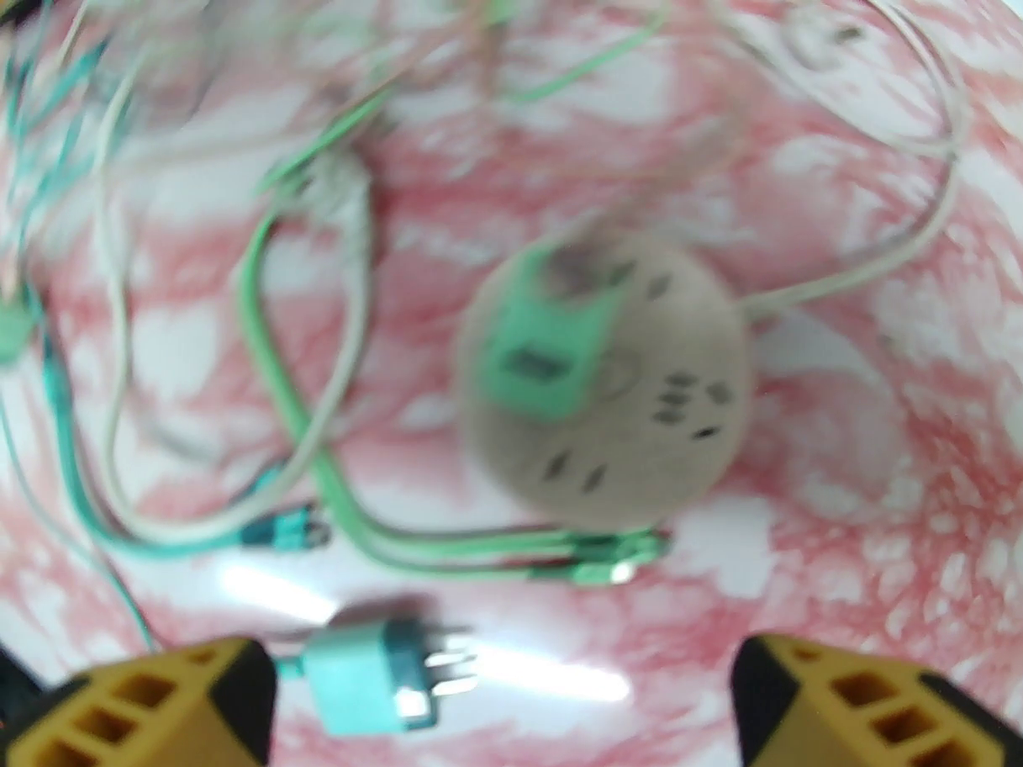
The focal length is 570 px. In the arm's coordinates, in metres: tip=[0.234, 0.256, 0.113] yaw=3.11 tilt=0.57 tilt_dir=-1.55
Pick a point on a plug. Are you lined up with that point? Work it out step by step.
Plug: pixel (379, 677)
Where the gripper would land: (521, 569)
Error right in the image: about -0.049 m
Error up in the image: about -0.037 m
Image right, in the arm's axes = (cos(yaw), sin(yaw)) = (cos(3.11), sin(3.11)) = (-1.000, 0.032)
Image up, in the arm's axes = (-sin(yaw), cos(yaw)) = (-0.032, -1.000)
Move = error right * image right + error up * image up = -0.049 * (-1.000, 0.032) + (-0.037) * (-0.032, -1.000) = (0.050, 0.035) m
Target = tip + move = (0.234, 0.256) + (0.050, 0.035) = (0.284, 0.291) m
Distance to move = sqrt(0.050^2 + 0.035^2) = 0.061 m
Lined up (within 0.02 m)? 0.061 >= 0.02, so no
